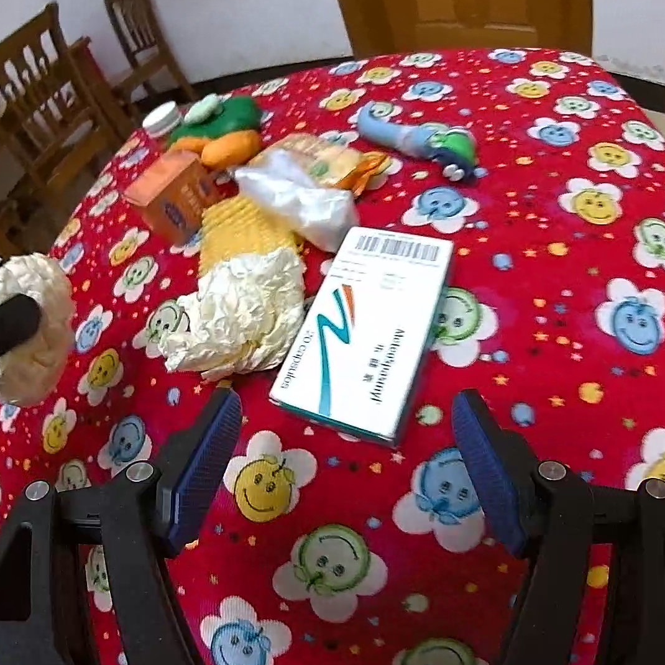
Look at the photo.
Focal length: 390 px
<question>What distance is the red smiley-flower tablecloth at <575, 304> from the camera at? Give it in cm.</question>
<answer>It's 14.9 centimeters away.</answer>
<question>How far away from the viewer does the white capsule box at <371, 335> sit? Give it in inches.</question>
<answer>The white capsule box at <371, 335> sits about 5.6 inches away.</answer>
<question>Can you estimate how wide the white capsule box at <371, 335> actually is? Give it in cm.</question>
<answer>Something like 5.0 centimeters.</answer>
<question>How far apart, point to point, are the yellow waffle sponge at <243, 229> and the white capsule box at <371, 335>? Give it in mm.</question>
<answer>110 millimeters</answer>
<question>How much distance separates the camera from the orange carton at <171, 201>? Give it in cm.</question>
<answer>The orange carton at <171, 201> sits about 22.4 centimeters away.</answer>
